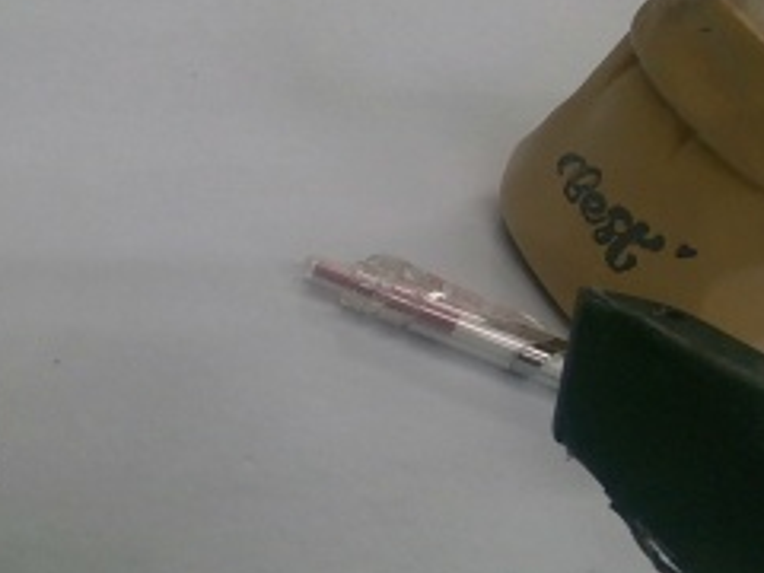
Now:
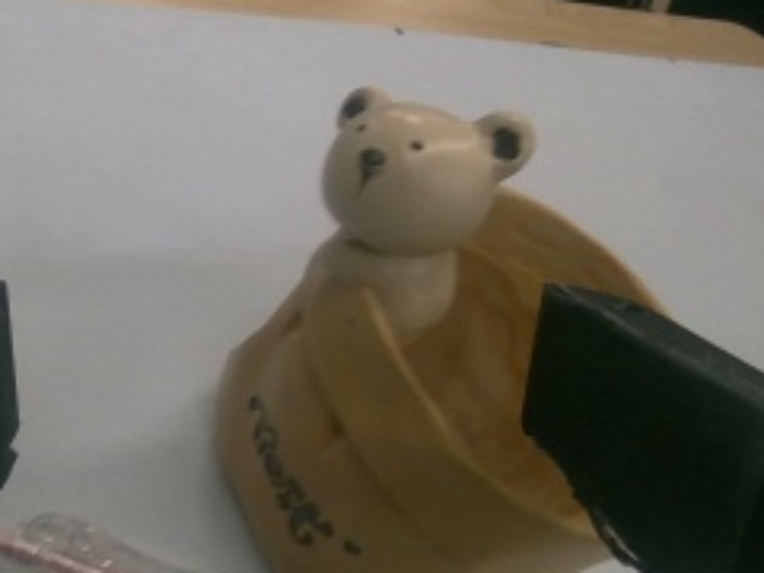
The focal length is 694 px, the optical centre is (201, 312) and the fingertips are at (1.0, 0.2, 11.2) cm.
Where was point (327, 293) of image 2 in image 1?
[673, 16]
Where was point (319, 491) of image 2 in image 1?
[649, 210]
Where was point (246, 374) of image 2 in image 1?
[550, 144]
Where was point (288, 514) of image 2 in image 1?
[607, 246]
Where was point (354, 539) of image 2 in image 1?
[690, 243]
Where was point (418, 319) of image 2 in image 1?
out of view
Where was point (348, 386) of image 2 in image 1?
[697, 99]
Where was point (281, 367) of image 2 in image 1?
[606, 111]
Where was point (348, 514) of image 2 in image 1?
[684, 219]
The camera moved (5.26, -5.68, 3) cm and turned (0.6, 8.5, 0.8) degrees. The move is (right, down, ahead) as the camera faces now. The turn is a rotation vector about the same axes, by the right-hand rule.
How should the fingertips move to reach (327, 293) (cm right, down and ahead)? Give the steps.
Same point in image 1: (673, 16)
Lens distortion: small
With the camera's turn undone = (673, 16) rotated by (-0.6, -8.5, -0.8) degrees = (530, 43)
Shift in y = 43 − 293 = -250 px
Pixels from centre = 43 − 312 = -269 px
Depth = (focal length × move down − pixels from centre × move ahead) / shift = (694 × (-5.68) − (-269) × 3) / (-250) = (-3941.92 − (-807)) / (-250) = -3134.92 / (-250) = 12.5 cm
Right of the camera = (x − centre x) × depth / focal length = (327 − 201) × 12.5 / 694 = 2.3 cm
Down from the camera = (y − centre y) × depth / focal length = (293 − 312) × 12.5 / 694 = -0.3 cm
From the fingertips = (right, down, depth) − fingertips = (2.3, -0.3, 12.5) − (1.0, 0.2, 11.2) = (1.3, -0.5, 1.3) cm
Between the fingers? maybe
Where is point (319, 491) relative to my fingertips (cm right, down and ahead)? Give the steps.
Same point in image 1: (649, 210)
Lens distortion: small
With the camera's turn undone = (649, 210) rotated by (-0.6, -8.5, -0.8) degrees = (513, 220)
Shift in y = 220 − 491 = -271 px
Pixels from centre = 220 − 312 = -92 px
Depth = (focal length × move down − pixels from centre × move ahead) / shift = (694 × (-5.68) − (-92) × 3) / (-271) = (-3941.92 − (-276)) / (-271) = -3665.92 / (-271) = 13.5 cm
Right of the camera = (x − centre x) × depth / focal length = (319 − 201) × 13.5 / 694 = 2.3 cm
Down from the camera = (y − centre y) × depth / focal length = (491 − 312) × 13.5 / 694 = 3.5 cm
From the fingertips = (right, down, depth) − fingertips = (2.3, 3.5, 13.5) − (1.0, 0.2, 11.2) = (1.3, 3.3, 2.3) cm
Between the fingers? no
